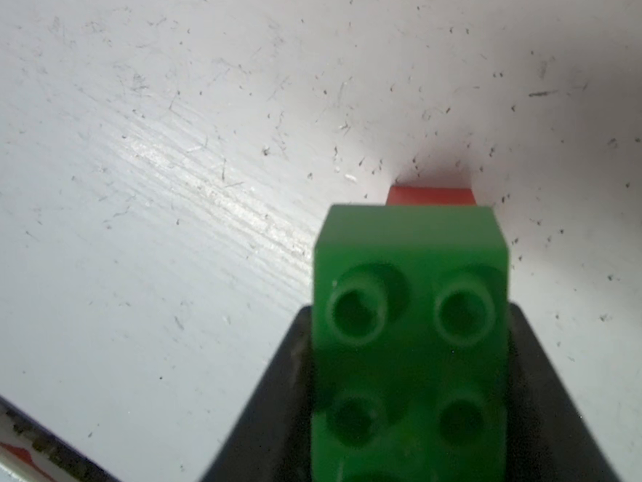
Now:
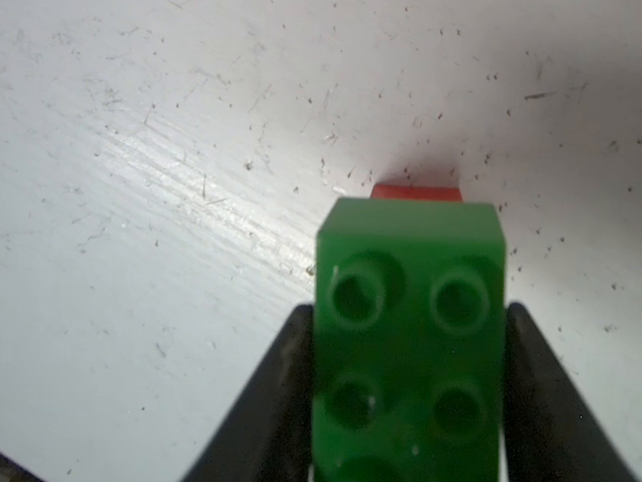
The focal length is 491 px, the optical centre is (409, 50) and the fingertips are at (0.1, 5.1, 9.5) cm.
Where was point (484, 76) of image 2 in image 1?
[491, 73]
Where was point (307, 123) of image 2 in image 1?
[322, 113]
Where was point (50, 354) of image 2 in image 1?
[75, 323]
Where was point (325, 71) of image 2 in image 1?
[340, 64]
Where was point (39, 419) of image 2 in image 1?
[63, 384]
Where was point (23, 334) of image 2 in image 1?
[50, 304]
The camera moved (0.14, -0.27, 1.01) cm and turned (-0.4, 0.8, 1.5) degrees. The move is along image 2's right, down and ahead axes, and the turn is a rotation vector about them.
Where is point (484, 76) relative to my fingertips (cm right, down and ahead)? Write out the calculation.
Match in image 1: (491, 73)
Lens distortion: small
Corrected for the turn = (491, 73) rotated by (0.4, -0.8, -1.5) degrees = (484, 67)
Disparity in y = 67 − 76 = -9 px, too small to triangulate
Depth by eye ≈ 18.0 cm
Right of the camera = (x − centre x) × depth / focal length = (484 − 409) × 18.0 / 491 = 2.7 cm
Down from the camera = (y − centre y) × depth / focal length = (76 − 50) × 18.0 / 491 = 1.0 cm
Offset = (right, down, depth) − fingertips = (2.7, 1.0, 18.0) − (0.1, 5.1, 9.5) = (2.6, -4.1, 8.5) cm
Between the fingers? no
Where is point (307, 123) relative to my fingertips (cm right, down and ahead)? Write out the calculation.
Match in image 1: (322, 113)
Lens distortion: small
Corrected for the turn = (322, 113) rotated by (0.4, -0.8, -1.5) degrees = (317, 112)
Disparity in y = 112 − 123 = -11 px
Pixels from centre = 112 − 50 = 62 px
Depth = (focal length × move down − pixels from centre × move ahead) / disparity = (491 × (-0.27) − 62 × 1.01) / (-11) = (-132.57 − 62.62) / (-11) = -195.19 / (-11) = 17.7 cm
Right of the camera ≈ -3.7 cm
Down from the camera ≈ 2.4 cm
Offset = (right, down, depth) − fingertips = (-3.7, 2.4, 17.7) − (0.1, 5.1, 9.5) = (-3.8, -2.7, 8.2) cm
Between the fingers? no
